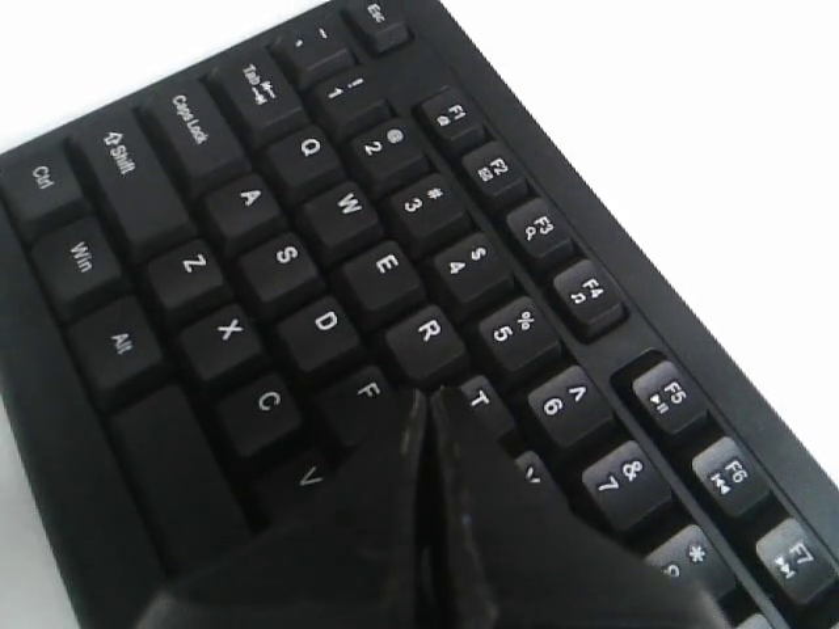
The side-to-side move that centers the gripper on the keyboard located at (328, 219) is 2 centimetres left.
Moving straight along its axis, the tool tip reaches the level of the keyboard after 5 centimetres.
